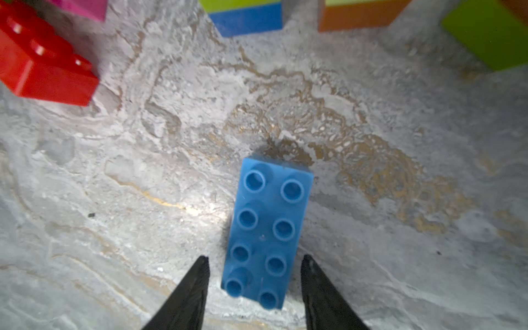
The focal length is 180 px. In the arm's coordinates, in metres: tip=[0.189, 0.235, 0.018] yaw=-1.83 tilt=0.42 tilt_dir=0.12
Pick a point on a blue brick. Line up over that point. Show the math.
Blue brick: pixel (268, 228)
Spot straight below the gripper: (257, 266)
Gap right in the image: about 0.007 m
Gap up in the image: about 0.024 m
Image right, in the arm's axes = (cos(yaw), sin(yaw)) = (cos(-1.83), sin(-1.83)) = (-0.256, -0.967)
Image up, in the arm's axes = (-sin(yaw), cos(yaw)) = (0.967, -0.256)
Move = gap right * image right + gap up * image up = 0.007 * (-0.256, -0.967) + 0.024 * (0.967, -0.256) = (0.021, -0.013) m
New position = tip + move = (0.189, 0.235) + (0.021, -0.013) = (0.210, 0.222) m
Length of the move = sqrt(0.021^2 + (-0.013)^2) = 0.025 m
Lined up already (within 0.02 m)? 0.025 >= 0.02, so no
